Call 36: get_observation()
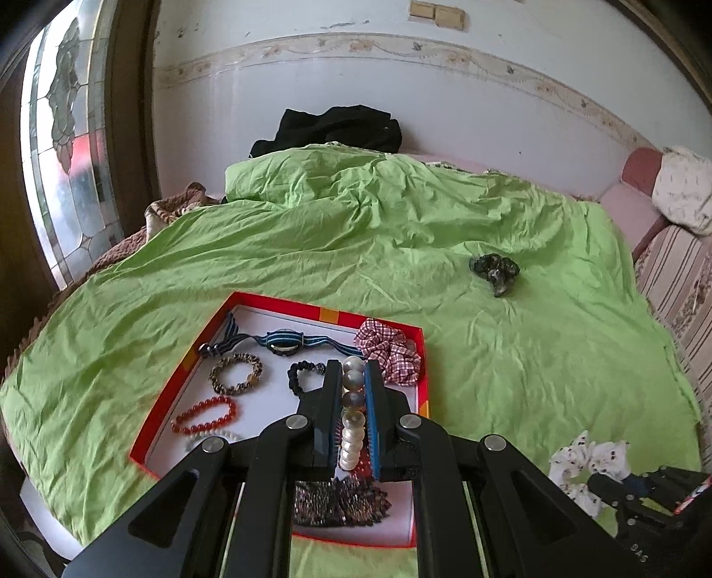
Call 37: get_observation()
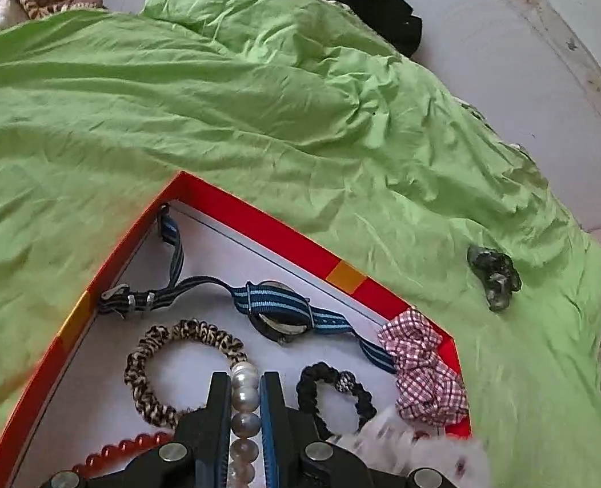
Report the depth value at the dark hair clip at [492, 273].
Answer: about 0.457m
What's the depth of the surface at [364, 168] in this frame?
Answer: about 0.484m
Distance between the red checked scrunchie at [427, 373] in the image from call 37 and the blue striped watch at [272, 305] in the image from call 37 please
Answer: about 0.121m
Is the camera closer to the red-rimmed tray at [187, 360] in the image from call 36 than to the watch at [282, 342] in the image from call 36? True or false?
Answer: true
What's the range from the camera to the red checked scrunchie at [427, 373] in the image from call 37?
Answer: about 0.224m
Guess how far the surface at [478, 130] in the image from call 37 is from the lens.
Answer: about 0.517m
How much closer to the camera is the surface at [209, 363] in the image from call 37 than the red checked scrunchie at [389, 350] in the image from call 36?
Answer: 0.149m
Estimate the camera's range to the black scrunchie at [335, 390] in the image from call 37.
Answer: about 0.203m
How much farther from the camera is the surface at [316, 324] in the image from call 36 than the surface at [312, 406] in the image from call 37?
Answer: 0.189m
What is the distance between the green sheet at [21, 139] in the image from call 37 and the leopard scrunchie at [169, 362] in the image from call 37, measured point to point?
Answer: about 0.182m
